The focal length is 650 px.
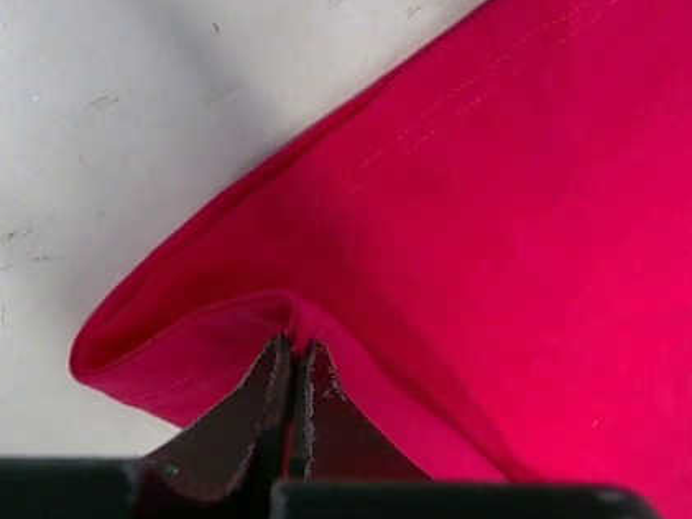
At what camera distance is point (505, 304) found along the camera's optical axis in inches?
9.21

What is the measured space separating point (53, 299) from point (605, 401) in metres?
0.24

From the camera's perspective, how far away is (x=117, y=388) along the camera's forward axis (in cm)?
18.6

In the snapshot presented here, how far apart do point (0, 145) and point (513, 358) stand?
0.638ft

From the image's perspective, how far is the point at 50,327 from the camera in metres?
0.17

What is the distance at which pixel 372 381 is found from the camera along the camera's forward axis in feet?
0.75

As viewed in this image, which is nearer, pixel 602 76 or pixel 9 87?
pixel 9 87

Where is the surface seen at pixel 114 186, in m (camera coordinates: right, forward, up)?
(-0.057, 0.156, 0.018)

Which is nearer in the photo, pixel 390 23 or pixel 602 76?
pixel 390 23

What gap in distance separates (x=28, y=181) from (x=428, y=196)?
0.354ft

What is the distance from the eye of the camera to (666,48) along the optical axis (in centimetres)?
19.3

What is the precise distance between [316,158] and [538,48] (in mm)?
68

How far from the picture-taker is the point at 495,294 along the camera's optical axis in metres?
0.23

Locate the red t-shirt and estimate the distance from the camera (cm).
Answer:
[592, 207], 22.2 cm

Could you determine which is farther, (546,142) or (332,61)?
(546,142)

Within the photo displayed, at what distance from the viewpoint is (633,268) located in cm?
25.0

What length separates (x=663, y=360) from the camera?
11.68 inches

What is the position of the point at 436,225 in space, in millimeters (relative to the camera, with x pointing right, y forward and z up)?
(28, 201, 10)
